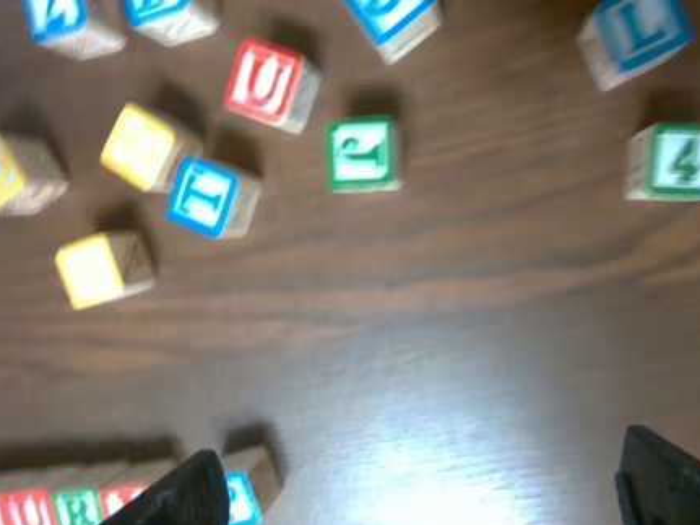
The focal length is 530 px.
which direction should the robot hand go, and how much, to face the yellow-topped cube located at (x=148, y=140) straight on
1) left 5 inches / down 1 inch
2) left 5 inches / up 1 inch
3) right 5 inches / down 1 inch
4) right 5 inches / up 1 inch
2)
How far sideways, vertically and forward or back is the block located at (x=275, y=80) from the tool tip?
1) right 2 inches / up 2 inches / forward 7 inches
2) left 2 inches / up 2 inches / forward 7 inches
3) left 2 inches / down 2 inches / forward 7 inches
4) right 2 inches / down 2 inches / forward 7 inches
2)
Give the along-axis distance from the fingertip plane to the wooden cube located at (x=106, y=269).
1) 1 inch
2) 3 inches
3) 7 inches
3)
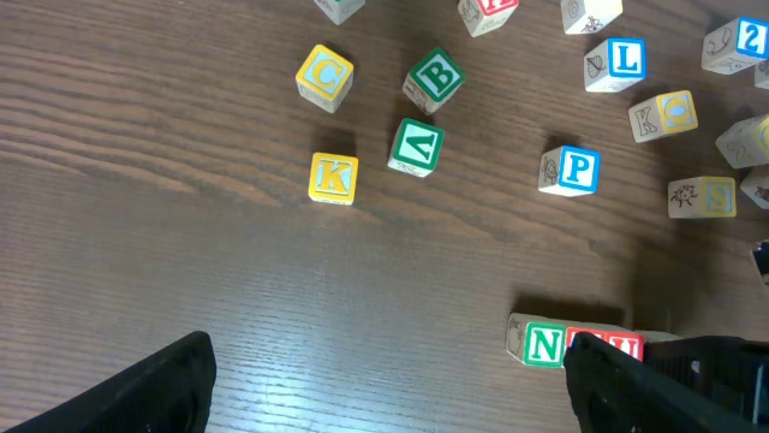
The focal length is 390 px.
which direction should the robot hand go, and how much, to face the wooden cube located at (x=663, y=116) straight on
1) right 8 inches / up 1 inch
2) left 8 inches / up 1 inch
1)
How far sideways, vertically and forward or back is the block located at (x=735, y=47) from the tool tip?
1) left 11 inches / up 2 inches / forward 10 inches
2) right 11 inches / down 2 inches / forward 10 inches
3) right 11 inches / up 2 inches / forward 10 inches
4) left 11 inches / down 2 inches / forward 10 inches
3)
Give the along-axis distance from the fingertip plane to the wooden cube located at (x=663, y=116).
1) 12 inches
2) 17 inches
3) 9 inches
3)
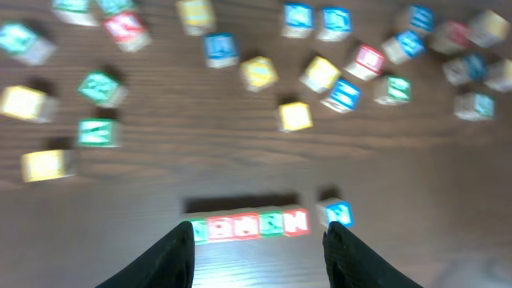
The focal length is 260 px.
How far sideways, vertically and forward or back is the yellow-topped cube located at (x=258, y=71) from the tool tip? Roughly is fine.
right 0 inches / up 0 inches / forward 10 inches
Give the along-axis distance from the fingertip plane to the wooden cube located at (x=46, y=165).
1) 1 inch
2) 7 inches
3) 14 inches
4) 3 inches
2)
